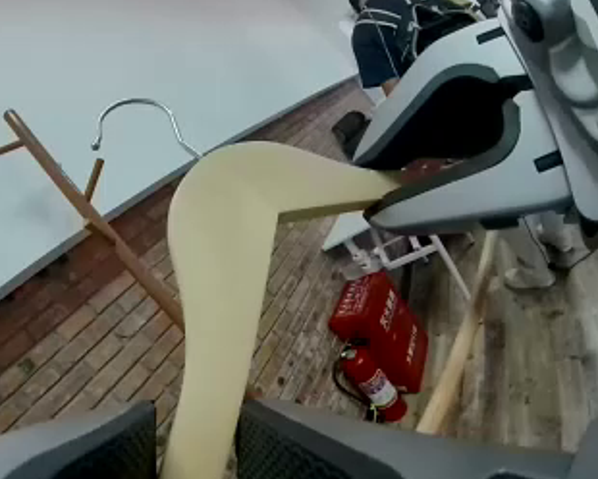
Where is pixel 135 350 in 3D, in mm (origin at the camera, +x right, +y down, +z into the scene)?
(-439, 317, 687)

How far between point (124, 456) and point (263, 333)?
3.301 feet

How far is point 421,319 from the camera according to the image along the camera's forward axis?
165.9 cm

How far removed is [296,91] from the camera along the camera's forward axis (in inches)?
74.41

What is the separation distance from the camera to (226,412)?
86 mm

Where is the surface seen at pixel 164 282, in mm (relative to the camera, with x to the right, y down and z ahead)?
(-415, 137, 843)

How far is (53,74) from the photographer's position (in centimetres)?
69.9

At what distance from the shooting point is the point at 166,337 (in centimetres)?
77.0

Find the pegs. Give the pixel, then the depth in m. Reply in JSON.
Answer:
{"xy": [29, 140], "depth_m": 0.429}

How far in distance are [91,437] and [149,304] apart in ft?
2.722

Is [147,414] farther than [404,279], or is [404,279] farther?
[404,279]

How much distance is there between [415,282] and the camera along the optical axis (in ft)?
6.471

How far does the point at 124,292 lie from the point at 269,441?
828 millimetres

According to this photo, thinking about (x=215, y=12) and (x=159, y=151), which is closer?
(x=159, y=151)

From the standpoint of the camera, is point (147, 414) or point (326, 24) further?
point (326, 24)

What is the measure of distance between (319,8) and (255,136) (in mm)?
3562

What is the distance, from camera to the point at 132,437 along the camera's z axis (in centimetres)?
6.6

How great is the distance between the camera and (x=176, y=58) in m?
1.200
